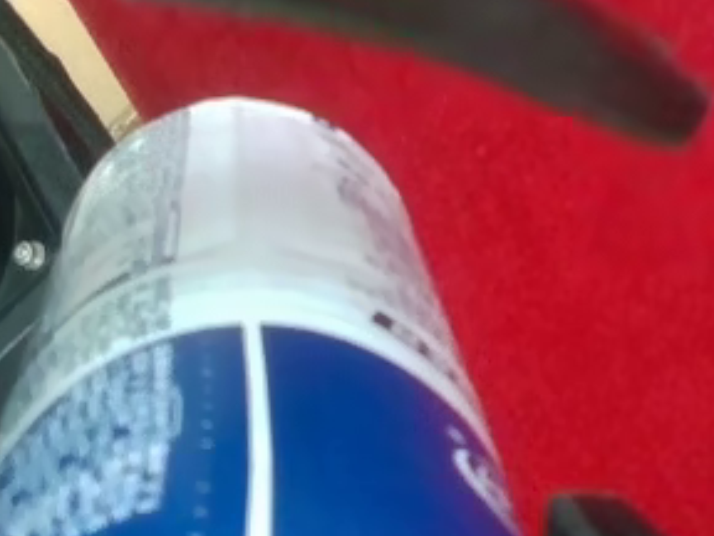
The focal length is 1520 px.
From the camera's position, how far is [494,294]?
0.448m

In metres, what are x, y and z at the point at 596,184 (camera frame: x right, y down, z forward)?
(0.068, -0.024, 0.432)

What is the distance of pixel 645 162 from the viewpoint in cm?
42.4

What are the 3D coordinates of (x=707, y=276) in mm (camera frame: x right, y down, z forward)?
(95, 2, 410)

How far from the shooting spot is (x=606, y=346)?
1.397ft

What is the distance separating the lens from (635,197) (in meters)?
0.424

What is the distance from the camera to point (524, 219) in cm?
44.4

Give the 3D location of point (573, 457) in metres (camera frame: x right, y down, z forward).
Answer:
(0.061, 0.054, 0.428)

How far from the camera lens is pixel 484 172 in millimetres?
453

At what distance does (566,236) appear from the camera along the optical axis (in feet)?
1.430

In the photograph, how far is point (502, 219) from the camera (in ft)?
1.471

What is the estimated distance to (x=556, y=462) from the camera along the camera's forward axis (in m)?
0.431
